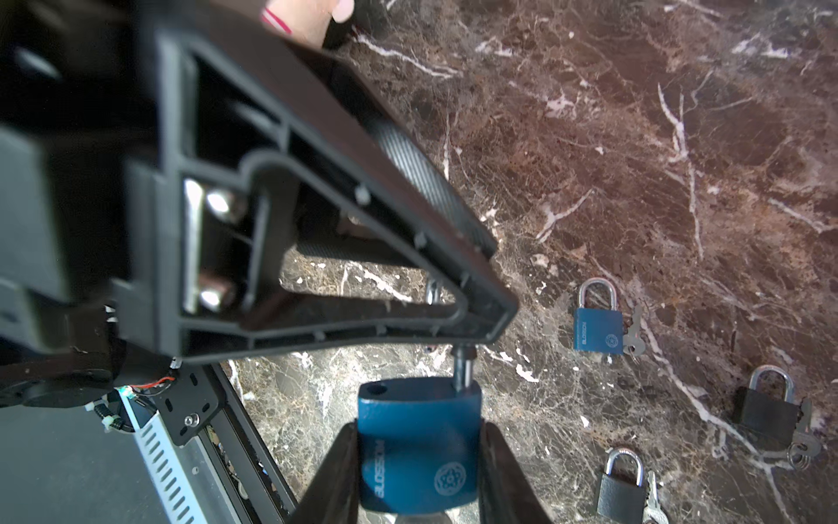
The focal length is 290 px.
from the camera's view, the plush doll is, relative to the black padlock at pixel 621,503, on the left.
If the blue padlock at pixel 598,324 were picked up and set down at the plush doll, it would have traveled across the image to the left.
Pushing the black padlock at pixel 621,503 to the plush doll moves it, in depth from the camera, farther
